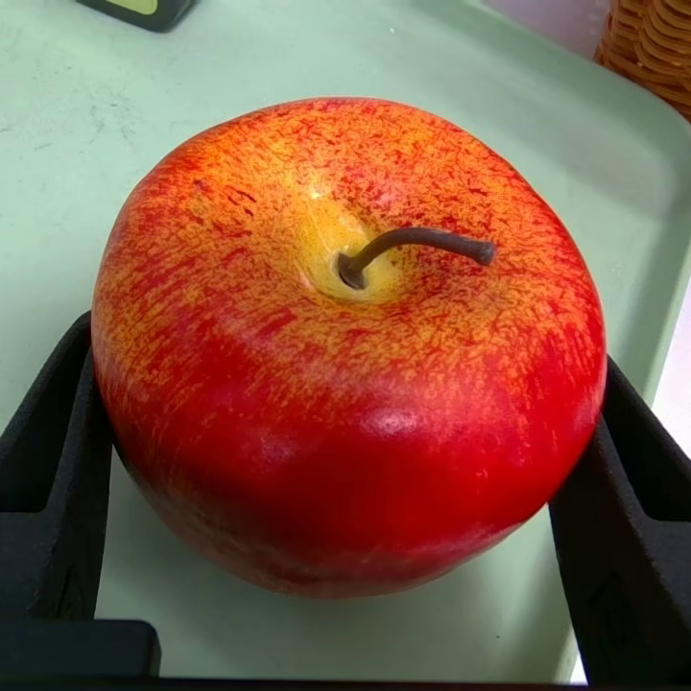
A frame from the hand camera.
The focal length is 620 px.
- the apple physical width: 7.0 cm
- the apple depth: 6.9 cm
